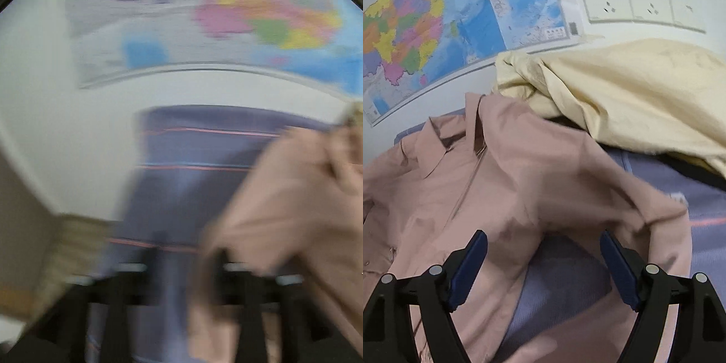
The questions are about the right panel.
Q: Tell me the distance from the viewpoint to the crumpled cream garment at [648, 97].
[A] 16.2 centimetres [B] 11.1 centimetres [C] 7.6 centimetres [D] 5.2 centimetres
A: A
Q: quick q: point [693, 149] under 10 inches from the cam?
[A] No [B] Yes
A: B
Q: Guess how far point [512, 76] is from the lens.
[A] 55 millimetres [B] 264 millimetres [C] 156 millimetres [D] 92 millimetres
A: B
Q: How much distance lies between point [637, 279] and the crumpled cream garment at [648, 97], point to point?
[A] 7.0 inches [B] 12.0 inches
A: A
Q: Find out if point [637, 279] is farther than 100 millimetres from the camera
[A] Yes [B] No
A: B
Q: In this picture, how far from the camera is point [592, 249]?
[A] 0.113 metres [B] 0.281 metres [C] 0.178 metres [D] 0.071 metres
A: C
